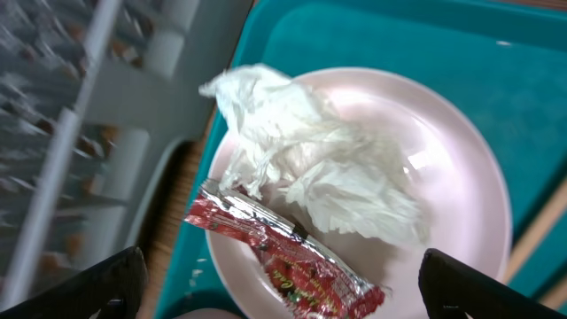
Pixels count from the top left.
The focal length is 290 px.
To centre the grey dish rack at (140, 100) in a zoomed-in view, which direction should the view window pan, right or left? Left
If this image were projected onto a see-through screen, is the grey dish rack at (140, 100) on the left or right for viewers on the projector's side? Left
